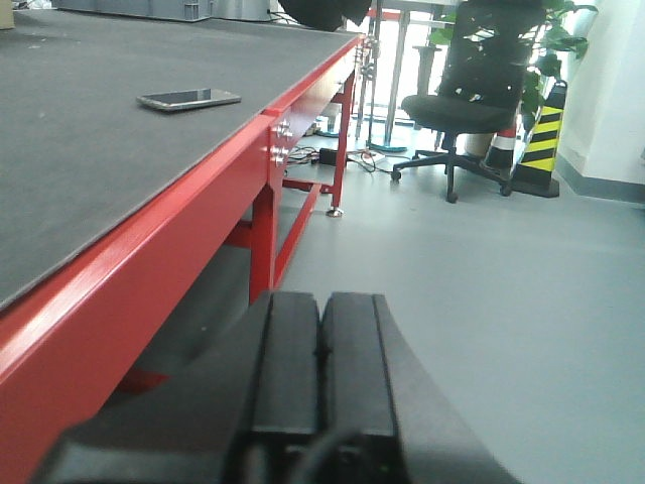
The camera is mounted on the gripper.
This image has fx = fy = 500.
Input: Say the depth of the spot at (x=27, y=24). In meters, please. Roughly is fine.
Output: 1.6
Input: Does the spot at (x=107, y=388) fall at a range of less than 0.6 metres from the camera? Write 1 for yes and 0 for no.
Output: 1
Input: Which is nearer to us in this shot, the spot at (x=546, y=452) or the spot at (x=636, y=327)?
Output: spot at (x=546, y=452)
